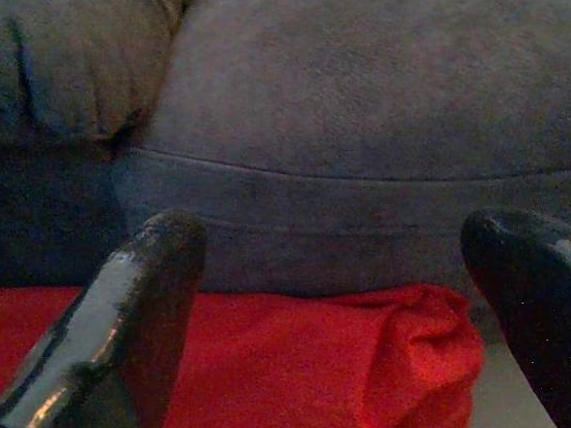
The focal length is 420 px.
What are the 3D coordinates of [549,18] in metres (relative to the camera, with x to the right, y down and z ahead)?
(0.191, -0.142, 0.299)

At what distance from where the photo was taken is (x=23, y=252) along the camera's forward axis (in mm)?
335

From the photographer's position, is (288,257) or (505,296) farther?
(288,257)

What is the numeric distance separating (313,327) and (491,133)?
0.599 ft

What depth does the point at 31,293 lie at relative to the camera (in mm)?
340

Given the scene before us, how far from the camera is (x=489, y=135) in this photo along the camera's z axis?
26.8 cm

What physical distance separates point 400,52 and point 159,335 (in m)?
0.280

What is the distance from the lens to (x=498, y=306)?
9.0cm

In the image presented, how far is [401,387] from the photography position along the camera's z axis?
0.284m

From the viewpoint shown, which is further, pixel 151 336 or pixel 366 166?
pixel 366 166

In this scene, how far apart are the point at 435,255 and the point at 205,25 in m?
0.261

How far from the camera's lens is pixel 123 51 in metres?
0.249

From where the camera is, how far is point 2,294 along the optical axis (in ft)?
1.127

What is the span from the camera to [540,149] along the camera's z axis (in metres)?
0.267

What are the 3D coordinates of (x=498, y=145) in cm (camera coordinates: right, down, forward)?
(13.8, -4.4, 26.8)

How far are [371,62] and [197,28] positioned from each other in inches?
6.02

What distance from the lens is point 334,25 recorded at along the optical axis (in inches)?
12.53

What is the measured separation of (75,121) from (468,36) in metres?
0.265

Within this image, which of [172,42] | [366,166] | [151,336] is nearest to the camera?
[151,336]

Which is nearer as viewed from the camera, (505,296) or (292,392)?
(505,296)

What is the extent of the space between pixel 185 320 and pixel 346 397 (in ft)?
0.773

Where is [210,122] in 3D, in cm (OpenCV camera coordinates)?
(-5.2, -6.3, 28.7)

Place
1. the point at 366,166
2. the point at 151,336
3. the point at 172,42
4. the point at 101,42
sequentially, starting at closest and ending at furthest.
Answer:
the point at 151,336 → the point at 101,42 → the point at 366,166 → the point at 172,42
